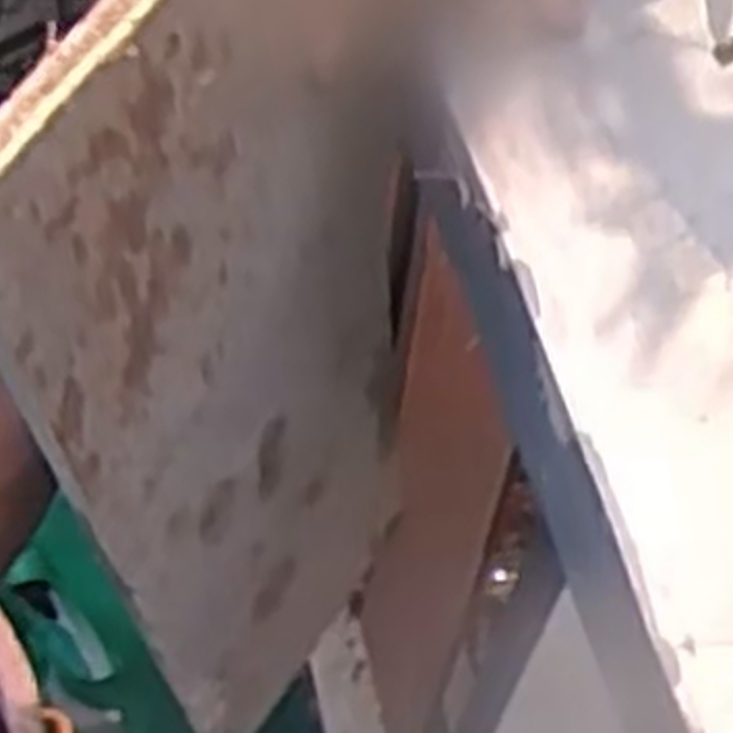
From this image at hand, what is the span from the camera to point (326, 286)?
0.412 meters

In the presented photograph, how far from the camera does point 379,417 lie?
507 millimetres

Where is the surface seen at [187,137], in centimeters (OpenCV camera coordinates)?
(-3.4, -4.3, 29.8)

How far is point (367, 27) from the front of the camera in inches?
12.92

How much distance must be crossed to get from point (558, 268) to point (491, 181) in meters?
0.023

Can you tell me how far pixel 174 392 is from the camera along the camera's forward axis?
1.171 ft

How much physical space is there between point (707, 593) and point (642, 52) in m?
0.121

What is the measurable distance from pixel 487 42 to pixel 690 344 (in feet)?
0.256

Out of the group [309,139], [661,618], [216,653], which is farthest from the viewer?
[216,653]

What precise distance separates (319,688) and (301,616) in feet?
2.680

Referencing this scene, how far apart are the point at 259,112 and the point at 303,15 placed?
21mm

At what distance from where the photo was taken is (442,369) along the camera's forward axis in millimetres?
908

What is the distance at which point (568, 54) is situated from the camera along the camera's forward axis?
33.2cm

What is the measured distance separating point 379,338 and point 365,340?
1.2 centimetres

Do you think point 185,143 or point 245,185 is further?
point 245,185

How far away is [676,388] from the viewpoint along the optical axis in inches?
11.78

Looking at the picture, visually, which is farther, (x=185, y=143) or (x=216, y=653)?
(x=216, y=653)

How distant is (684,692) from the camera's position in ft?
0.889

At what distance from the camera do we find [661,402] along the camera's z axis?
29.8 centimetres

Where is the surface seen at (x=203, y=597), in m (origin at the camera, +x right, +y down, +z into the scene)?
(-0.045, 0.064, 0.440)

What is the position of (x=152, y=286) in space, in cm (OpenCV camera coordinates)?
(-4.3, -1.6, 31.8)

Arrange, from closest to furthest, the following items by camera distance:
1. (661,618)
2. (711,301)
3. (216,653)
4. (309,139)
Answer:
(661,618)
(711,301)
(309,139)
(216,653)

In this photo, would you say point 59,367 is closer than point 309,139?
Yes
